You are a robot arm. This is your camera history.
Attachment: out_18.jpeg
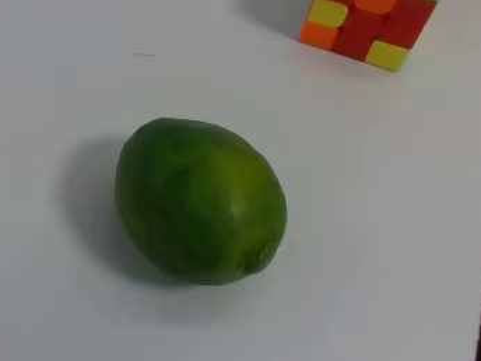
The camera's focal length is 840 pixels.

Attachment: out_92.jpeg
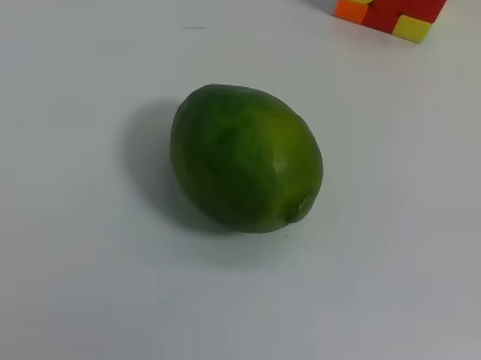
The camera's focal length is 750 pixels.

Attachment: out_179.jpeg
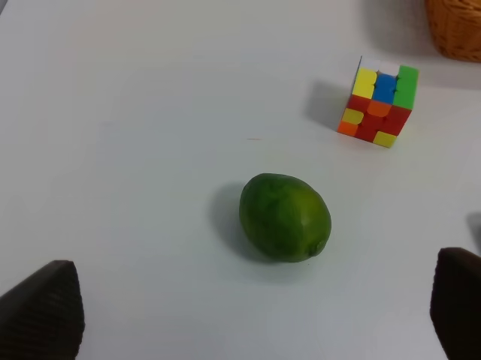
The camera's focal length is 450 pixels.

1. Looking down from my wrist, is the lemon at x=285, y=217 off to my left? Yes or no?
no
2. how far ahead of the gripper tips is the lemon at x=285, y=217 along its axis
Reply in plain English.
Looks like 152 millimetres.
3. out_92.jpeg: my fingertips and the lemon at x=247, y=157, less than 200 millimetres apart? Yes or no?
yes
